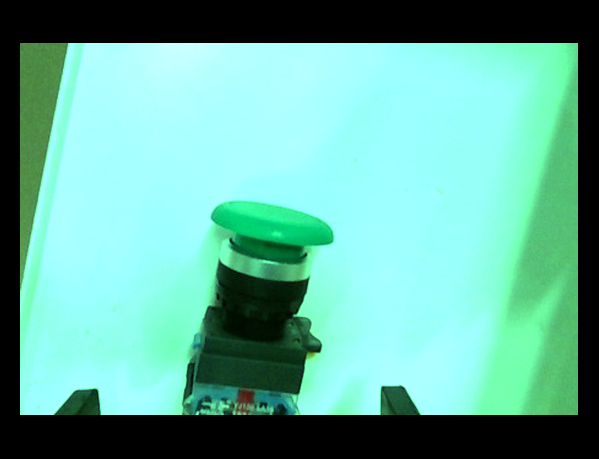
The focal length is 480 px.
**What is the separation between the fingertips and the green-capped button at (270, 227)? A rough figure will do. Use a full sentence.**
The green-capped button at (270, 227) sits 65mm from the gripper's fingertips.

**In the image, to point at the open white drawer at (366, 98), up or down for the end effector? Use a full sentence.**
For the jaws to point directly at the open white drawer at (366, 98), the camera frame direction is up.

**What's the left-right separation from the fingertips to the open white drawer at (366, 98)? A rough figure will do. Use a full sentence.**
The left/right gap between the gripper fingers and the open white drawer at (366, 98) measures 45mm to the right.

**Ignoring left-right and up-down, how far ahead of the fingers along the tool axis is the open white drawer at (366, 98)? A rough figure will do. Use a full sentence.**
Along the gripper's pointing direction, the open white drawer at (366, 98) lies ahead of the fingertips by 16mm.

